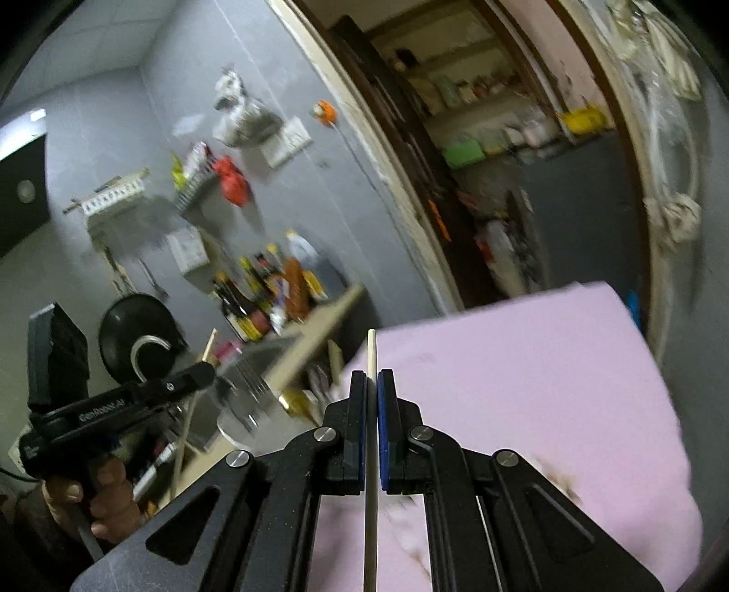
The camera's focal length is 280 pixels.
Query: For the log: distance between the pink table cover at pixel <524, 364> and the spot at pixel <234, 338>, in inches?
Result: 40.3in
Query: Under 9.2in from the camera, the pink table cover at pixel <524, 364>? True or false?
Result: false
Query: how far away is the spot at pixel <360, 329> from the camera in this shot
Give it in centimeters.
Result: 99.4cm
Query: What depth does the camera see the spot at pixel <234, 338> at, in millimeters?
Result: 1029mm
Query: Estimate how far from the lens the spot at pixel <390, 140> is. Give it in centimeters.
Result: 67.8cm
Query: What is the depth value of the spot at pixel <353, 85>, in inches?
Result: 23.1in
